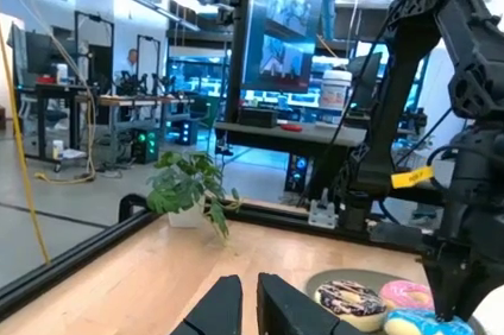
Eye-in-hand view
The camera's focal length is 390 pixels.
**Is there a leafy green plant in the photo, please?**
Yes, there is.

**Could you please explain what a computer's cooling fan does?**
A cooling fan moves air through the computer to carry heat away from its parts.

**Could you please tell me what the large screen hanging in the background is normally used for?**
Displaying images or video.

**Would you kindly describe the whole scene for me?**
A light wooden table stands in a busy indoor workspace, with a black robot arm on the right and dark gripper fingers at the bottom edge. On the table are a potted item with green leaves and a dark plate of colourful frosted rings. Behind it are workbenches, cables, equipment and a hanging screen.

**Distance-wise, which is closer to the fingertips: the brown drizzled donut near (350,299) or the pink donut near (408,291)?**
Go with the brown drizzled donut.

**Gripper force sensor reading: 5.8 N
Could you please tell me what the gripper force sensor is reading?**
The gripper force sensor is reading 5.8 N.

